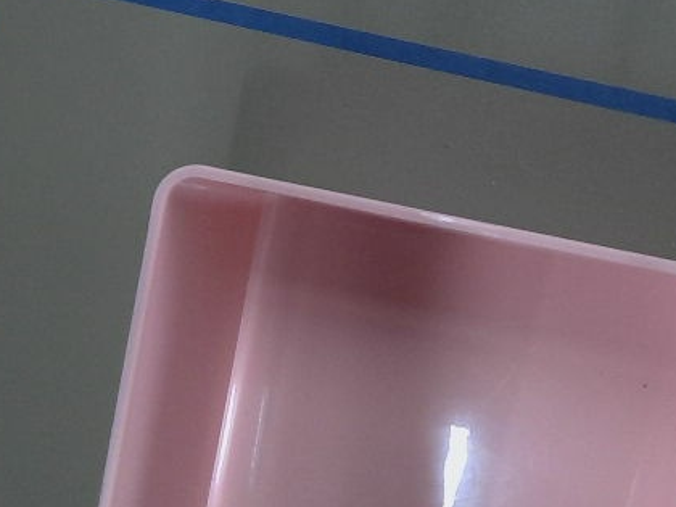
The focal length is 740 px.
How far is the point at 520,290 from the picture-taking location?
33.8cm

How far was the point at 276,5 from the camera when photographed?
34.8cm

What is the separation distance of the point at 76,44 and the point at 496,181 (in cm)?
21.4

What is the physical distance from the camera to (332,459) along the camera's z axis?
14.22 inches

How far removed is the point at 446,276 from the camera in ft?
1.13

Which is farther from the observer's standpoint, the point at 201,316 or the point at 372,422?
the point at 372,422

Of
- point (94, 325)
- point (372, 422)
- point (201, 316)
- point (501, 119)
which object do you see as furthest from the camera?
point (94, 325)

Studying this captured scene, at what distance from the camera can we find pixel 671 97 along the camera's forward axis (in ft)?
1.05

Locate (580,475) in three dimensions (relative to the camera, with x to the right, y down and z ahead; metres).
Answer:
(0.111, 0.102, 0.341)

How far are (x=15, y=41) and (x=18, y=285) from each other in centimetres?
12.1

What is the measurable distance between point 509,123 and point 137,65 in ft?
0.59

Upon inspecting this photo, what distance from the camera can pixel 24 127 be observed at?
37.6 cm

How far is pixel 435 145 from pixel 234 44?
0.352 feet

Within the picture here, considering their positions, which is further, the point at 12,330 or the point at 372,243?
the point at 12,330

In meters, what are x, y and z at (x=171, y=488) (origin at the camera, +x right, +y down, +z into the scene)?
(-0.069, 0.098, 0.323)

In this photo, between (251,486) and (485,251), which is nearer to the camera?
(485,251)

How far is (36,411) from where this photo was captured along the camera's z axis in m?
0.39

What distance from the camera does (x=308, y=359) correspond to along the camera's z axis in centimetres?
35.8

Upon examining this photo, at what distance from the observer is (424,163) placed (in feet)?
1.12

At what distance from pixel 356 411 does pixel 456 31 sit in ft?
0.60

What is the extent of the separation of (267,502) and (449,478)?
0.09 metres

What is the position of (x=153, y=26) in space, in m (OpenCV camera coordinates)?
(-0.088, -0.109, 0.359)

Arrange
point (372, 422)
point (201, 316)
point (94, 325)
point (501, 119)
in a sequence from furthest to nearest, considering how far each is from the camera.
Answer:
point (94, 325)
point (372, 422)
point (501, 119)
point (201, 316)
